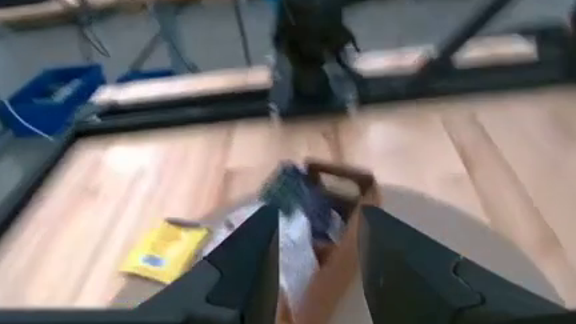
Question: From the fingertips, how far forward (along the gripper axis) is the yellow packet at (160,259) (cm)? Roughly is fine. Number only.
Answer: 26

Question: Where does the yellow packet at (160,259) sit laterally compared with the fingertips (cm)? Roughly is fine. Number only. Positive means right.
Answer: -13

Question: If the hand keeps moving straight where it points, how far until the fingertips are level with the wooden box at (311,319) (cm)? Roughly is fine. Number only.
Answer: 14

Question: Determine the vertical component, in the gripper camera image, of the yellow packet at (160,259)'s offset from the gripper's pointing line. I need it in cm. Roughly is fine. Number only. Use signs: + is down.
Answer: 19

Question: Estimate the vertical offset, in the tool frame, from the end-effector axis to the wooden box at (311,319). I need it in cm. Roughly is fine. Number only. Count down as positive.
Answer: 15

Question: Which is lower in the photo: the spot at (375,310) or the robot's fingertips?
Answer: the spot at (375,310)

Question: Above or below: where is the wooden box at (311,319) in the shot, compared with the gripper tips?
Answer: below

